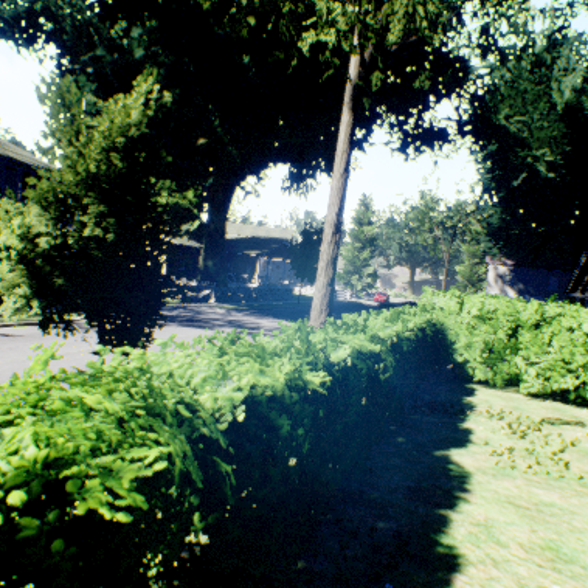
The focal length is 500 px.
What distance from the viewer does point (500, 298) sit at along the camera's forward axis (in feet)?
49.9

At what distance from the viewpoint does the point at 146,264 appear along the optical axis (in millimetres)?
8016

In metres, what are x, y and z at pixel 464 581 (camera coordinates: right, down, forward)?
(1.79, 2.98, 5.01)

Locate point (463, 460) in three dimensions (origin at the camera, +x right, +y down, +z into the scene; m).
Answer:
(3.05, 2.97, 8.63)

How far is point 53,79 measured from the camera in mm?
6440

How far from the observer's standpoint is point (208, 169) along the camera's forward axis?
43.3 metres

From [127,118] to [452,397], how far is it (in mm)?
10835

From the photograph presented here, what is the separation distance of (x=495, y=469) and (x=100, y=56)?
1109 inches

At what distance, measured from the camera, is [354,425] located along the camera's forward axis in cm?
664

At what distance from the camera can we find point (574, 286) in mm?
25304

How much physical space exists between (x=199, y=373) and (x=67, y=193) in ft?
15.5

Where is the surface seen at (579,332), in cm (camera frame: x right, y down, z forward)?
(826, 113, 1370)

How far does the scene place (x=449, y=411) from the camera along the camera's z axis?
11984 mm

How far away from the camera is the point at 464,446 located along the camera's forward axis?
9.43 meters

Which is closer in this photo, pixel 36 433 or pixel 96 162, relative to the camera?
pixel 36 433

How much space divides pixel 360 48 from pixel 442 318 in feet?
31.3

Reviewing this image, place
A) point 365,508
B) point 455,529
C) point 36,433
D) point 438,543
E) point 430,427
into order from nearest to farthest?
point 36,433 → point 438,543 → point 455,529 → point 365,508 → point 430,427

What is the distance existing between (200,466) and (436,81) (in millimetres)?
38391

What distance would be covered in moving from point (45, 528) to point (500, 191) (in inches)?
2426

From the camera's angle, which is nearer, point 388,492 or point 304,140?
point 388,492

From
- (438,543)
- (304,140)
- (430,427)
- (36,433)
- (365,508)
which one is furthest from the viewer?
(304,140)

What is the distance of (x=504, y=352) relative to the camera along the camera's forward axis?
15.1 m
